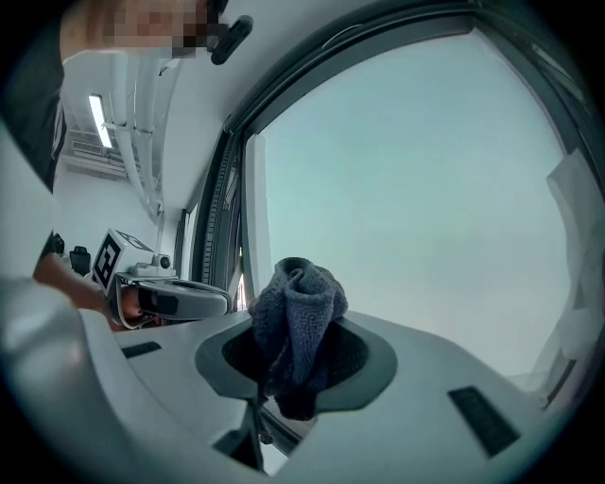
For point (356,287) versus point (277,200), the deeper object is point (277,200).
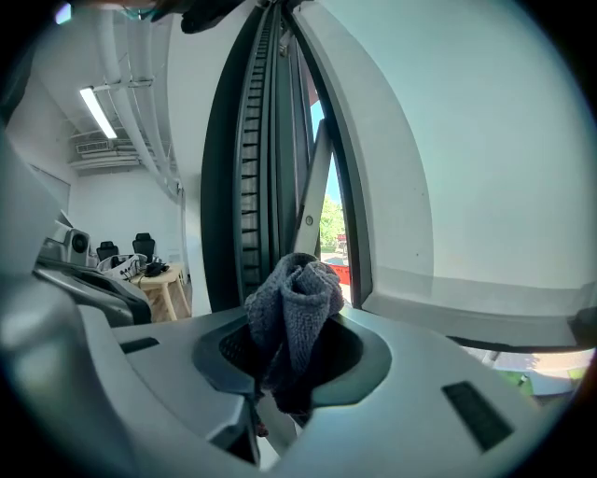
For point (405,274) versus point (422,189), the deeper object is point (405,274).
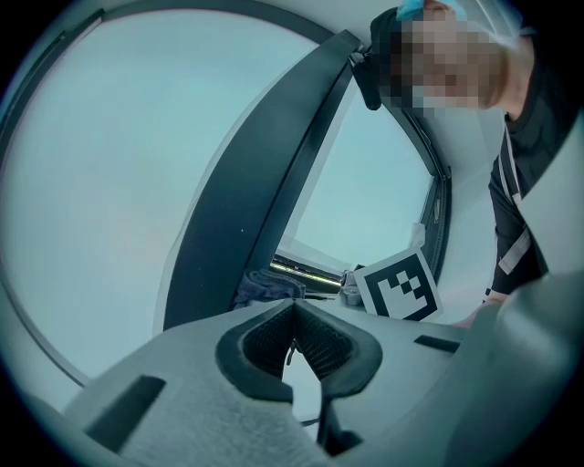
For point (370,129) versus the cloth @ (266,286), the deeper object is point (370,129).
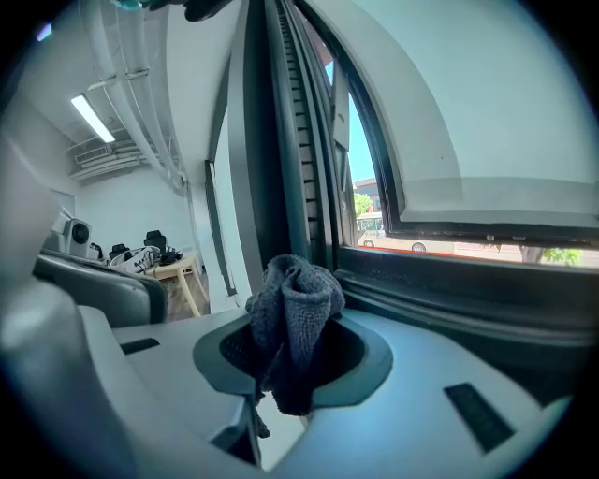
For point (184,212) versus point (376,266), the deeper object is point (184,212).
